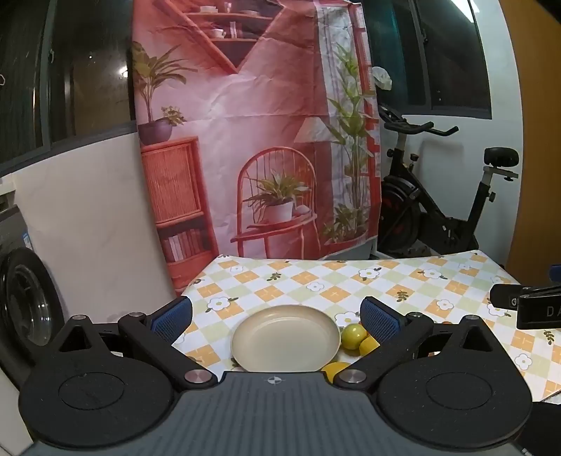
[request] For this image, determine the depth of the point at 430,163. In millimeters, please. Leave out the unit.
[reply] 1505
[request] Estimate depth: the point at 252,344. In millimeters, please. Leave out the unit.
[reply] 462
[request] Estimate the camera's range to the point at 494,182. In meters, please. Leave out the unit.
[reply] 1.130
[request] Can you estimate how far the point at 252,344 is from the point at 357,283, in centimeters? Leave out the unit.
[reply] 31.4
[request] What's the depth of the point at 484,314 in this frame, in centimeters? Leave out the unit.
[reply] 42.1
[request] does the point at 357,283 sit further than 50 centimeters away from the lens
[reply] yes
